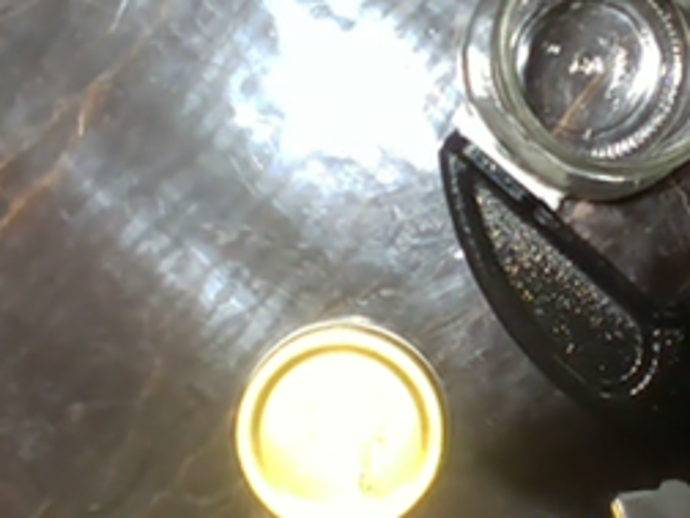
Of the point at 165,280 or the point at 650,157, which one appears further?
the point at 165,280

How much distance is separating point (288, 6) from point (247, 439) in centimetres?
14.7

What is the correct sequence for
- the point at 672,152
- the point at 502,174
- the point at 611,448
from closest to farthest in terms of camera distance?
the point at 672,152, the point at 502,174, the point at 611,448

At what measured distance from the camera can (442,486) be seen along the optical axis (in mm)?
427

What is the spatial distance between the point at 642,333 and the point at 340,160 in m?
0.118

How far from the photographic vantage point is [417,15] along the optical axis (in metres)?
0.418

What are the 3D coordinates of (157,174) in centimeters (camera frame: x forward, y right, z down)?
(43.1, -6.3, -2.9)

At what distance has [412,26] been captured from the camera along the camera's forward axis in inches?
16.46

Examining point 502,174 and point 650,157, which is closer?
point 650,157

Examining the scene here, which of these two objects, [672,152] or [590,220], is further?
[590,220]

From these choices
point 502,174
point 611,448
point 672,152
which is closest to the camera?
point 672,152

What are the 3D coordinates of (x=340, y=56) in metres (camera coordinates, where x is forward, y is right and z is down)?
(0.421, -0.001, -0.069)

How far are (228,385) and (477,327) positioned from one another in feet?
0.288

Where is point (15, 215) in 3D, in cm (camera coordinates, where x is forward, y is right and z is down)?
(43.6, -11.1, -1.5)

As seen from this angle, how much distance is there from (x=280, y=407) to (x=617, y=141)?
0.145 meters

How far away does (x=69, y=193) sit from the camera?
1.424 feet

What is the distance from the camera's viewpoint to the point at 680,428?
417mm

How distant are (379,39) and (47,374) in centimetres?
16.1

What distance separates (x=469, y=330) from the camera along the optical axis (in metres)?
0.423

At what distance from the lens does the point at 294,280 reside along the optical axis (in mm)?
428

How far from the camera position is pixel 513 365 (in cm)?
42.2

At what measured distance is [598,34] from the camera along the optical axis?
0.407 meters

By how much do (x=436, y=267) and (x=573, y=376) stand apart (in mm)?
60
